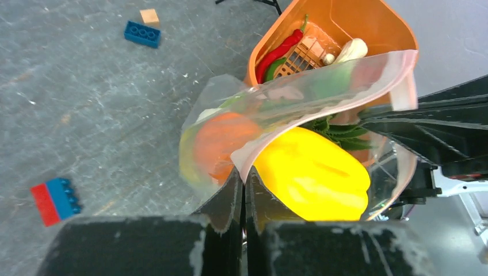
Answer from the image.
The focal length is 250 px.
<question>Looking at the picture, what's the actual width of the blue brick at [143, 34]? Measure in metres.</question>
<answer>0.039</answer>
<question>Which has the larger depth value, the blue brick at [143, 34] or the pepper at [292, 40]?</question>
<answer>pepper</answer>
